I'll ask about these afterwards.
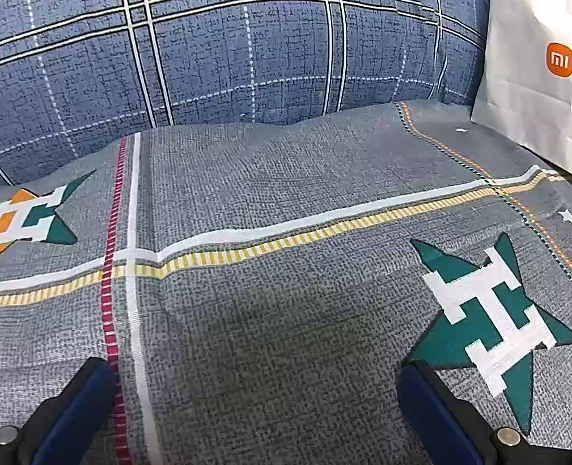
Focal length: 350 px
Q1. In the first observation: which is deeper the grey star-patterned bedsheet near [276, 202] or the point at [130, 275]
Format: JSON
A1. {"value": "grey star-patterned bedsheet near [276, 202]"}

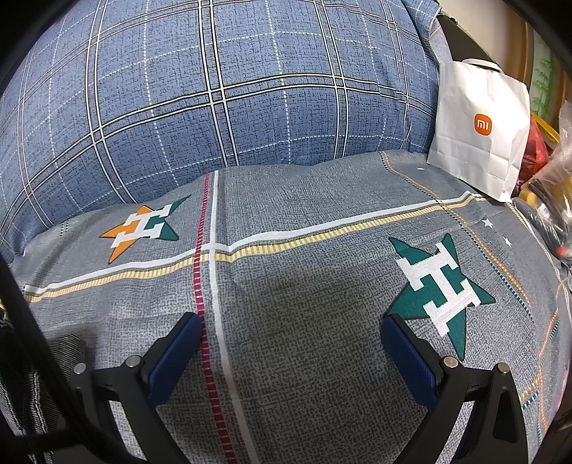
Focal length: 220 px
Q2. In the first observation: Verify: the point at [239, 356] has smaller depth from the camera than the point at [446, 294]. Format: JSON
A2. {"value": true}

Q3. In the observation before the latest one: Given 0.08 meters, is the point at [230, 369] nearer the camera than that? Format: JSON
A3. {"value": false}

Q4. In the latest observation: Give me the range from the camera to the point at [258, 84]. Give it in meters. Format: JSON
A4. {"value_m": 0.201}

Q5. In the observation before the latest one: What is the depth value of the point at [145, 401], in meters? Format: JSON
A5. {"value_m": 0.097}

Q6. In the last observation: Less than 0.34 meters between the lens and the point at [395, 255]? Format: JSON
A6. {"value": true}

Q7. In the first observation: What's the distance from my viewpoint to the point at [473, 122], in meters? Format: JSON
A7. {"value_m": 0.344}

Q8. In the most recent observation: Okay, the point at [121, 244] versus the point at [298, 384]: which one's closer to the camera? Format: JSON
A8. {"value": "point at [298, 384]"}

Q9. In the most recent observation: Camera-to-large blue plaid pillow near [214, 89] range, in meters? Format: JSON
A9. {"value_m": 0.191}

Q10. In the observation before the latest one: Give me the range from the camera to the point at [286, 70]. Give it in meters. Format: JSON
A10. {"value_m": 0.268}

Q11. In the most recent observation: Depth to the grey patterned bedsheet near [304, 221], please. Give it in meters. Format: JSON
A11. {"value_m": 0.172}

